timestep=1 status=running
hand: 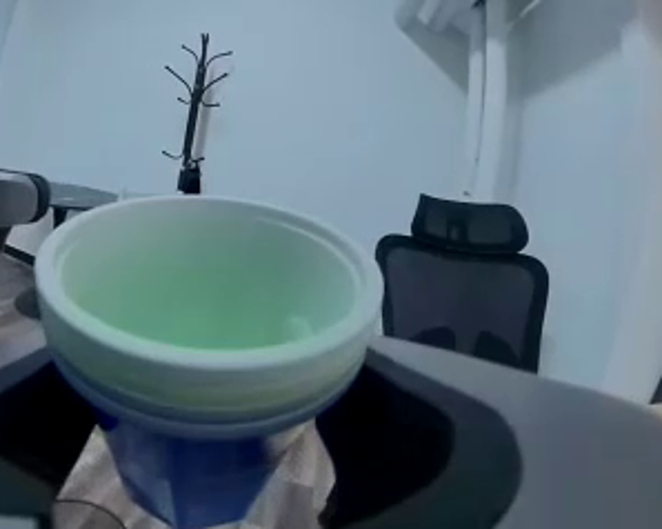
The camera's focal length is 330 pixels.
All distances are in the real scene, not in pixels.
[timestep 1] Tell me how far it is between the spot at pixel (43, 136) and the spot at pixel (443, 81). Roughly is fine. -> My estimate is 9 feet.
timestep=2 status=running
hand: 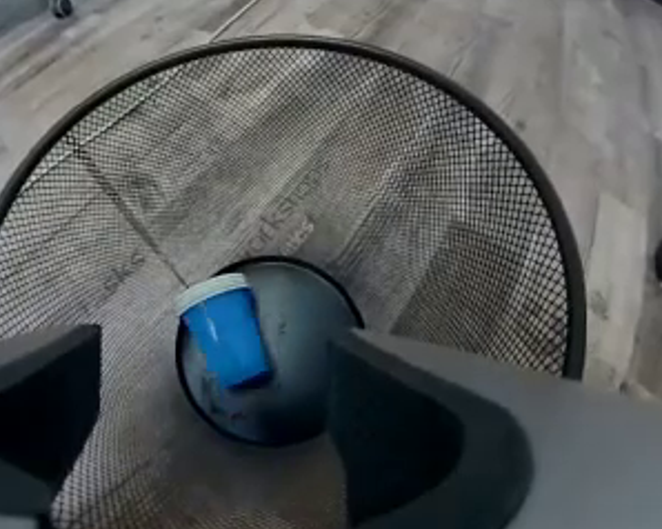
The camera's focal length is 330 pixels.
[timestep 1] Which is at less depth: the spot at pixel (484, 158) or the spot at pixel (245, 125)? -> The spot at pixel (484, 158), it seems.
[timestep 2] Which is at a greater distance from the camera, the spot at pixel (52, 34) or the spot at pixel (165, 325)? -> The farther one is the spot at pixel (52, 34).
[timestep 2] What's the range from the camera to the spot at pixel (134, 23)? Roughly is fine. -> The spot at pixel (134, 23) sits about 2 feet away.
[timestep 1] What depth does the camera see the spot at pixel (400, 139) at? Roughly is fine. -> About 6 feet from the camera.
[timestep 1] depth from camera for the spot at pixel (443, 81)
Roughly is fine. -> It's 6 feet away.
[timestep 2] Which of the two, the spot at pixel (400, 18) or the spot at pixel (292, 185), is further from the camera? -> The spot at pixel (400, 18) is further.
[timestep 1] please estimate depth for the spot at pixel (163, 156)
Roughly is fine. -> Approximately 6 feet.
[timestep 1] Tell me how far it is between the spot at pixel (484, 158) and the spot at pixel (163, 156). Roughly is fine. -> roughly 5 feet
